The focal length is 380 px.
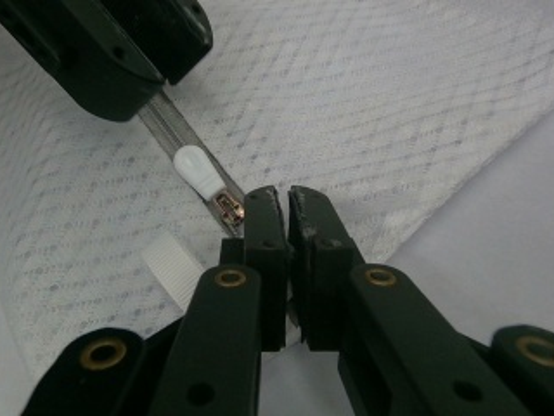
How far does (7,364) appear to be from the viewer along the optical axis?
107 mm

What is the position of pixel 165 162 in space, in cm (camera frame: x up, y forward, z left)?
(1.6, 12.6, 3.8)

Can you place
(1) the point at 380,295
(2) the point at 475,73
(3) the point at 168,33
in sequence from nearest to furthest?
1. (1) the point at 380,295
2. (3) the point at 168,33
3. (2) the point at 475,73

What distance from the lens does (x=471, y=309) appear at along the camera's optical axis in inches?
3.90

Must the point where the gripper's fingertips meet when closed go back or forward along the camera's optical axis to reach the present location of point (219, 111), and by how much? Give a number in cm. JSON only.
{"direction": "forward", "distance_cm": 2.5}

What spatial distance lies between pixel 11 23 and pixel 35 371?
8.8cm

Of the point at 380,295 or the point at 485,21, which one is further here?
the point at 485,21

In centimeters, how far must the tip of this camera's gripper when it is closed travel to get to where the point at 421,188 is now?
4.1

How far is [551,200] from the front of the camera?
10.9 centimetres

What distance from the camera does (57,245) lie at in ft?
0.347

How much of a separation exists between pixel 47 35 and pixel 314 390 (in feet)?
0.350

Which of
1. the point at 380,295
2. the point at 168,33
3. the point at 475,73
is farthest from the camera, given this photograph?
the point at 475,73

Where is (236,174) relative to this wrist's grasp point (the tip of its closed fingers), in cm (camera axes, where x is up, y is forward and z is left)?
(1.7, 0.3, 1.6)

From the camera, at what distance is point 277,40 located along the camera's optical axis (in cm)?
14.9

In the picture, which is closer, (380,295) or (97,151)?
(380,295)

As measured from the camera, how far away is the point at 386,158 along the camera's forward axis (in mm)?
120

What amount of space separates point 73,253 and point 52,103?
0.257 feet

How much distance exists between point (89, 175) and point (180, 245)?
0.062 m

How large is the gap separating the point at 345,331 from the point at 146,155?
94 mm

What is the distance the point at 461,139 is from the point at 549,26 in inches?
2.29

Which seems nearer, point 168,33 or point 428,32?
point 168,33

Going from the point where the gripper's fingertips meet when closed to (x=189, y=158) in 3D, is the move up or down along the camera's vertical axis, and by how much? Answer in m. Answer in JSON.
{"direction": "up", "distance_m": 0.021}

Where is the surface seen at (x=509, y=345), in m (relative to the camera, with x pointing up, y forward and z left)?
(-0.020, 0.057, -0.034)

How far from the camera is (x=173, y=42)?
109 mm

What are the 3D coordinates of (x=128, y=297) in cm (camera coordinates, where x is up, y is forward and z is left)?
(-2.3, 9.5, 3.8)

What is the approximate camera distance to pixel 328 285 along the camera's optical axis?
0.073 m

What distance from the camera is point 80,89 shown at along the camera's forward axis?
0.296 feet
